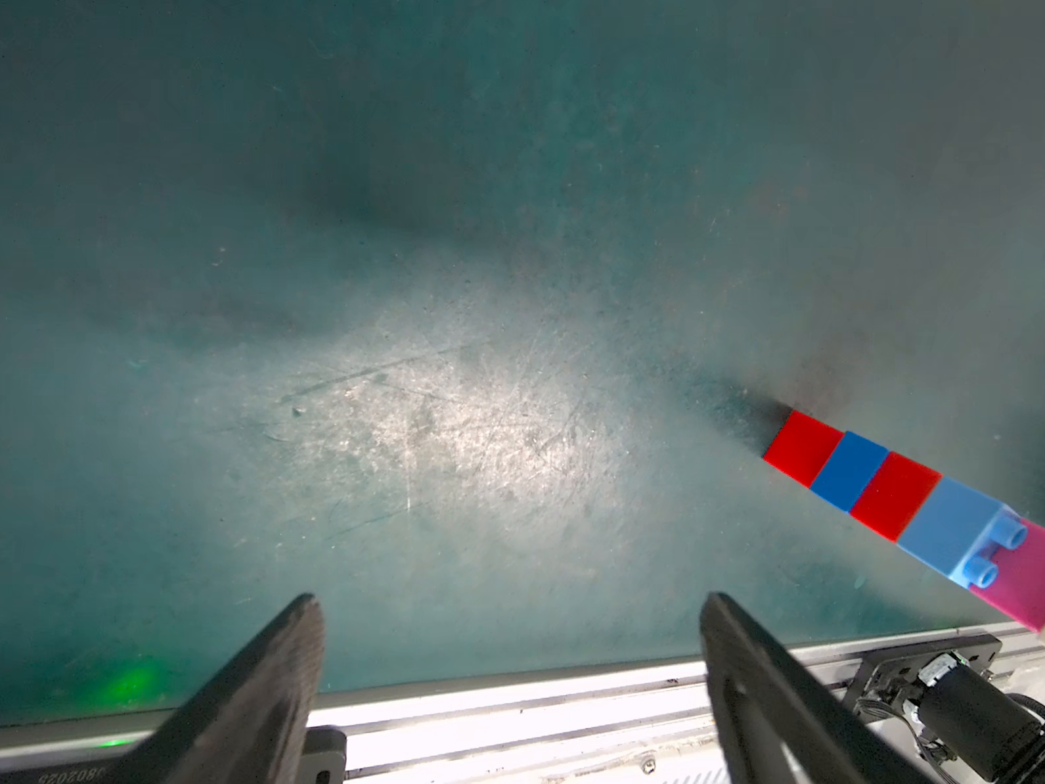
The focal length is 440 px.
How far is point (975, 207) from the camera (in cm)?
23.7
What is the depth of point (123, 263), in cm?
13.1
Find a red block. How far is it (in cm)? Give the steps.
Position in the image: (904, 481)
Edges: (872, 529), (916, 463)
Apparent span = sqrt((916 - 872)^2 + (529 - 463)^2) = 79 px
Physical span: about 3.0 cm
Distance from the camera = focal length * physical span / apparent span = 440 * 3.0 / 79 = 16.7 cm
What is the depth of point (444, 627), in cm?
21.2
